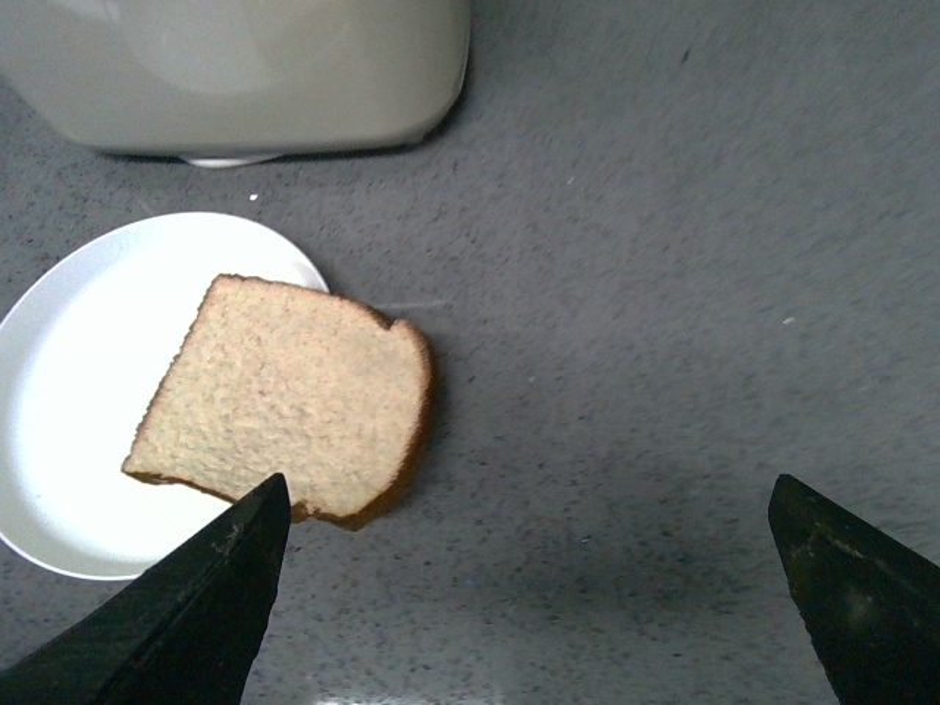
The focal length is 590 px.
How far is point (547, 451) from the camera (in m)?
0.27
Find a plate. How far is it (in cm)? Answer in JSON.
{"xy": [93, 337], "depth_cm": 31.0}
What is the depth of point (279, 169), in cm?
34.8
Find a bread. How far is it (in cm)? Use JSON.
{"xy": [291, 381], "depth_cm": 26.3}
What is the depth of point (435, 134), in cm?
34.8
